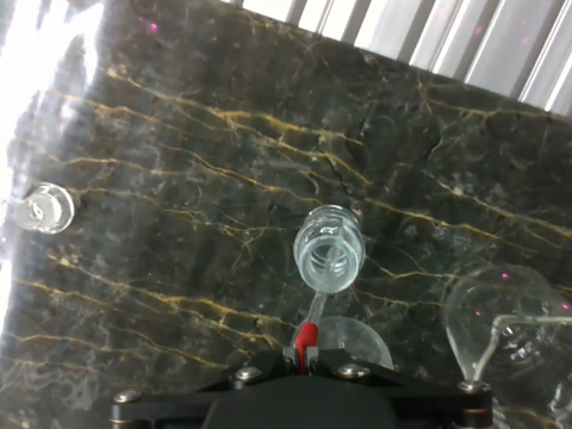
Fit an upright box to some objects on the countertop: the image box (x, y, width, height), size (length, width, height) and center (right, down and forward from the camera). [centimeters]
1. clear glass bottle: [293, 205, 72, 88]; [4.2, 3.9, 7.6]; [3.0, 1.7, 34.6] cm

